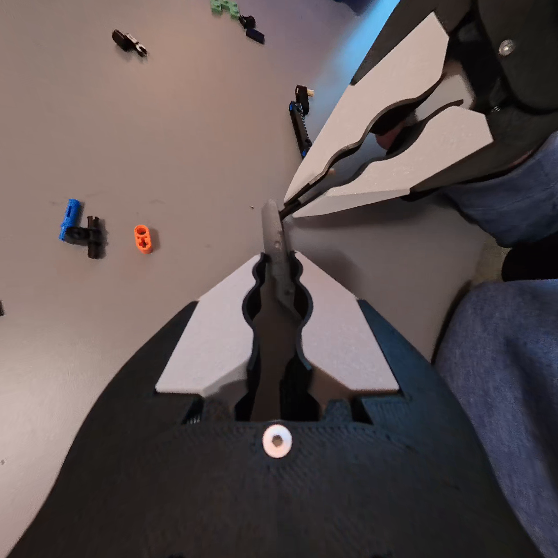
[request] For the spot at pixel 151,74 and the spot at pixel 69,397, whose distance to the camera is larger?
[reply] spot at pixel 151,74
[request] Verify: the spot at pixel 477,237 has smaller depth from the camera than the spot at pixel 235,413. Answer yes or no.
[reply] no
[request] How far away from the viewer does the spot at pixel 204,529 sit (centimetres)? A rough figure will do.
[reply] 4
